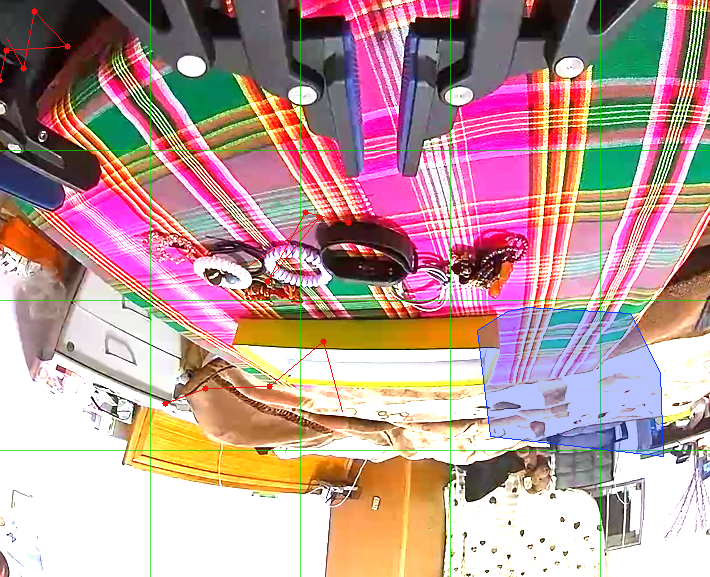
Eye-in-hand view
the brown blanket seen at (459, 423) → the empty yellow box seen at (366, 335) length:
39 in
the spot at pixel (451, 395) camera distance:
33 in
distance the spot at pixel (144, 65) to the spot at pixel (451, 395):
34 in
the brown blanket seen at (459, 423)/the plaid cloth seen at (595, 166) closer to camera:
the plaid cloth
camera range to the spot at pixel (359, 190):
8 in
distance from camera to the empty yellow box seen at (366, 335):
14 in
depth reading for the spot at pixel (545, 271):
10 in
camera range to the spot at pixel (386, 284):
10 in
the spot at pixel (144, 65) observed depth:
5 in
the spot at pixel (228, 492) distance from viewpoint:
60 in
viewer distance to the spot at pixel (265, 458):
66 in
